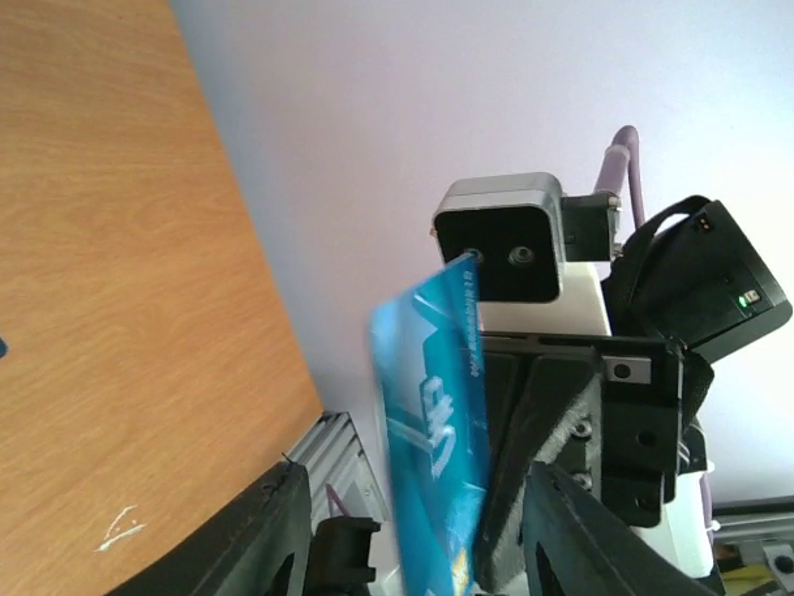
- Guess how far the blue card is from the lens. Give it in centimetres. Say it as you would aloud.
- Ten centimetres.
- Follow the gripper's pointing line: does it get within 0.87 centimetres of the blue card? (Y/N)
- N.
